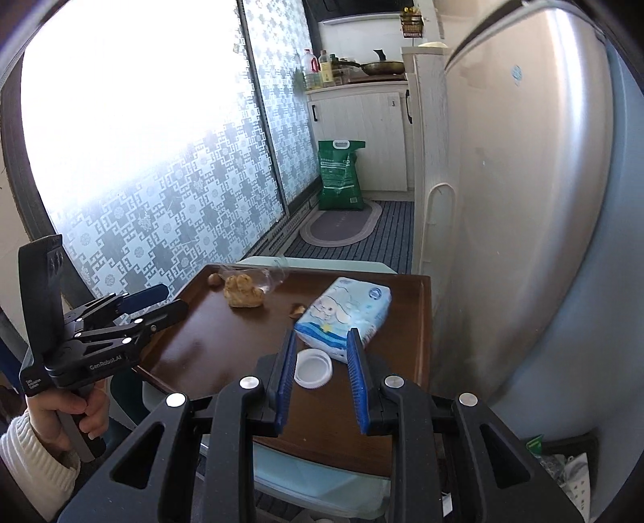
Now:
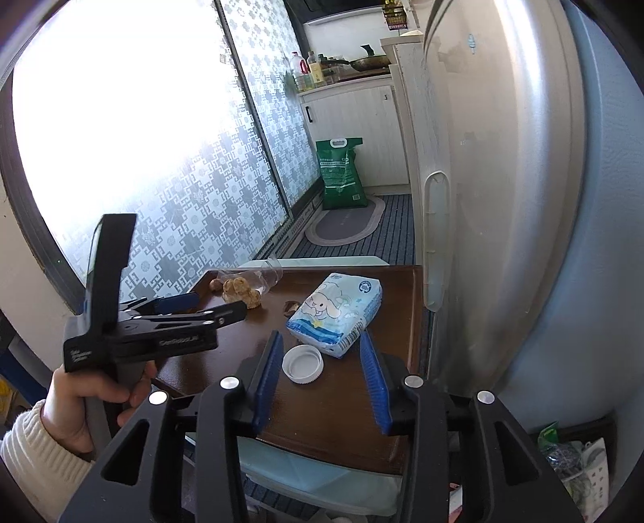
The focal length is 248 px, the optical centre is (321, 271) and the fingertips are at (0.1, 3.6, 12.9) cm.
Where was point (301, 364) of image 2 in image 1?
[309, 368]
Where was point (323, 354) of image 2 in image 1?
[332, 359]
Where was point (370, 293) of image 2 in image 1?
[381, 301]
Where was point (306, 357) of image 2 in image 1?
[314, 362]
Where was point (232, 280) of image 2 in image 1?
[235, 277]
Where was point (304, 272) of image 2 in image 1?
[312, 274]
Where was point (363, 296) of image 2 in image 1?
[373, 303]
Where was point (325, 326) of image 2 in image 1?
[334, 331]
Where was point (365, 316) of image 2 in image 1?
[375, 323]
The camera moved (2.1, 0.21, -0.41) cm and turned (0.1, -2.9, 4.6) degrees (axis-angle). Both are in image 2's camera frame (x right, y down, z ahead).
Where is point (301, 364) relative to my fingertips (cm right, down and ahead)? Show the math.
Match in image 1: (309, 368)
Lens distortion: small
Without the rotation = (309, 368) rotated by (-0.1, 2.9, -4.6) degrees = (329, 369)
Parallax in x = 329 - 301 = 28 px
Pixels from centre = 329 - 321 = 8 px
Depth = (focal length * move right - pixels from centre * move ahead) / parallax = (248 * 2.1 - 8 * (-0.41)) / 28 = (520.8 - (-3.28)) / 28 = 524.08 / 28 = 18.7 cm
Right of the camera: about -1.6 cm
Down from the camera: about 7.4 cm
Offset = (right, down, depth) - fingertips = (-1.6, 7.4, 18.7) - (0.1, 3.6, 12.9) = (-1.7, 3.8, 5.8) cm
Would the fingertips close on that exact spot? no
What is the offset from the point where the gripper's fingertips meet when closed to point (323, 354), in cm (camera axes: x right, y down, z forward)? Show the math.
Match in image 1: (332, 359)
Lens distortion: small
Without the rotation = (332, 359) rotated by (-0.1, 2.9, -4.6) degrees = (352, 358)
Parallax in x = 352 - 323 = 29 px
Pixels from centre = 352 - 321 = 31 px
Depth = (focal length * move right - pixels from centre * move ahead) / parallax = (248 * 2.1 - 31 * (-0.41)) / 29 = (520.8 - (-12.71)) / 29 = 533.51 / 29 = 18.4 cm
Right of the camera: about 0.1 cm
Down from the camera: about 6.4 cm
Offset = (right, down, depth) - fingertips = (0.1, 6.4, 18.4) - (0.1, 3.6, 12.9) = (0.0, 2.8, 5.5) cm
Would the fingertips close on that exact spot? no
